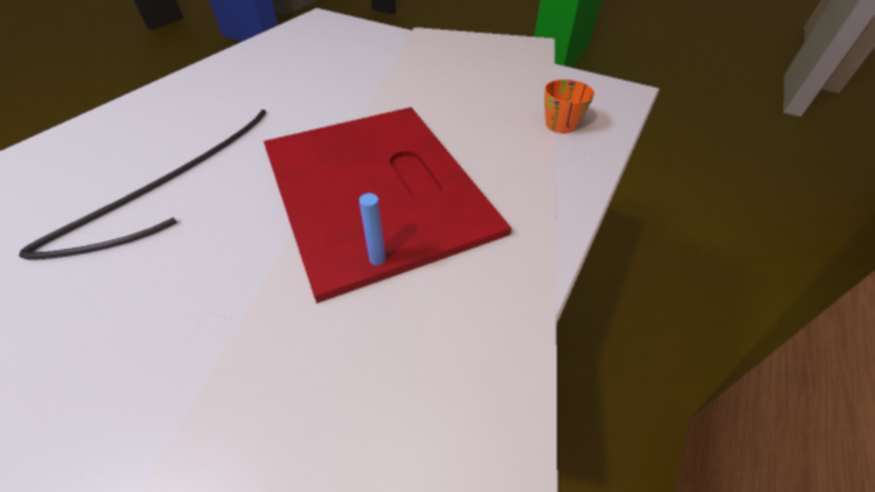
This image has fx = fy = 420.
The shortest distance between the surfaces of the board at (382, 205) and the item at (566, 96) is 11.5 cm.
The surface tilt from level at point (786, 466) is 90 deg.
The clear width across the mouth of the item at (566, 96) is 4.7 cm.
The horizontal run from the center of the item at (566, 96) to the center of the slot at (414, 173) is 18.1 cm.
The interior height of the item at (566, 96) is 3.4 cm.
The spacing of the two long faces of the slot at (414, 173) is 3.0 cm.
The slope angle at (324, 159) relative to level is 0 deg.
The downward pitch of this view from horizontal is 48 deg.
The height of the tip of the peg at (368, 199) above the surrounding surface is 5.8 cm.
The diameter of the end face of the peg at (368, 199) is 1.2 cm.
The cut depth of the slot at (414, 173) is 0.6 cm.
